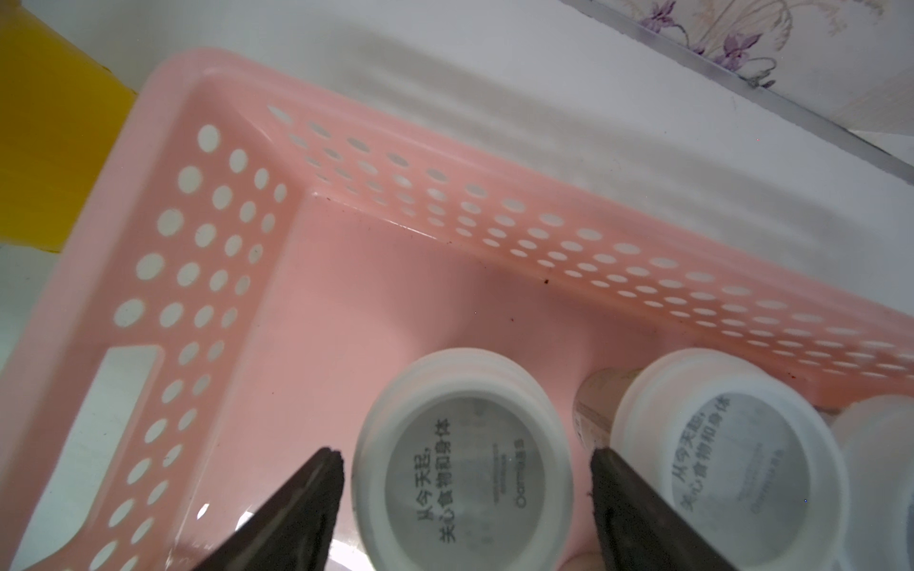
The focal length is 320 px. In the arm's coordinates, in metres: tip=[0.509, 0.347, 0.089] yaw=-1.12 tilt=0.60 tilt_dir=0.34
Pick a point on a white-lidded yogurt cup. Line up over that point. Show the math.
White-lidded yogurt cup: pixel (460, 475)
Where the gripper would land: (457, 466)
Gap right in the image ~ 0.000 m
Gap up in the image ~ 0.000 m
Image right, in the arm's axes = (cos(yaw), sin(yaw)) = (cos(-1.12), sin(-1.12)) = (0.436, -0.900)
Image up, in the arm's axes = (-sin(yaw), cos(yaw)) = (0.900, 0.436)
Move = gap right * image right + gap up * image up = 0.000 * (0.436, -0.900) + 0.000 * (0.900, 0.436) = (0.000, 0.000) m
Goal = tip + move = (0.509, 0.347) + (0.000, 0.000) = (0.509, 0.347) m
Distance to move = sqrt(0.000**2 + 0.000**2) = 0.000 m
Lined up to begin with (within 0.02 m)? 0.000 < 0.02, so yes
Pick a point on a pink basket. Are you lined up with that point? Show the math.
Pink basket: pixel (207, 237)
Where the gripper would land: (457, 466)
Gap right in the image ~ -0.098 m
Gap up in the image ~ 0.071 m
Image right, in the arm's axes = (cos(yaw), sin(yaw)) = (cos(-1.12), sin(-1.12)) = (0.436, -0.900)
Image up, in the arm's axes = (-sin(yaw), cos(yaw)) = (0.900, 0.436)
Move = gap right * image right + gap up * image up = -0.098 * (0.436, -0.900) + 0.071 * (0.900, 0.436) = (0.021, 0.119) m
Goal = tip + move = (0.509, 0.347) + (0.021, 0.119) = (0.530, 0.466) m
Distance to move = sqrt(0.021**2 + 0.119**2) = 0.121 m
Lined up (within 0.02 m)? 0.121 >= 0.02, so no
